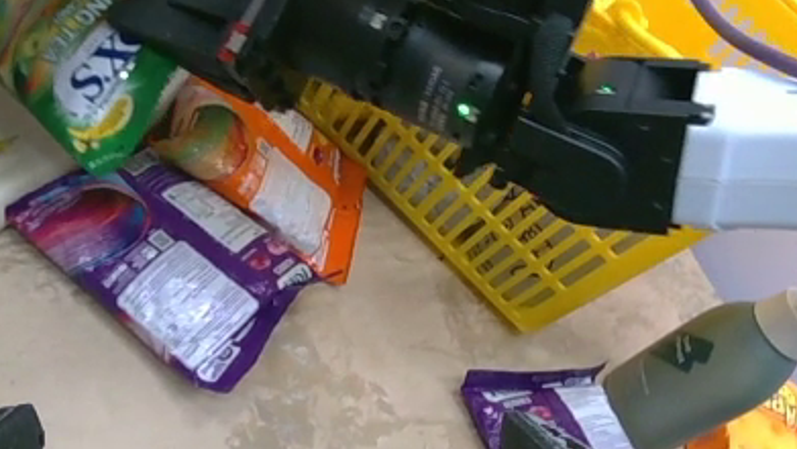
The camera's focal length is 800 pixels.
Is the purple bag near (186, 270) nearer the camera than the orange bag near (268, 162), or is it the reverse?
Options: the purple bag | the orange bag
the purple bag
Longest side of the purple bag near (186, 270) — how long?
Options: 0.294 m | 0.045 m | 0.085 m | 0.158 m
0.158 m
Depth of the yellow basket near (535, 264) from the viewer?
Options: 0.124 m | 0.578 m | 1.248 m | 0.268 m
0.578 m
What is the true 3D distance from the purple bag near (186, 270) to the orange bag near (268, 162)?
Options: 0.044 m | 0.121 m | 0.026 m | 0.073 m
0.121 m
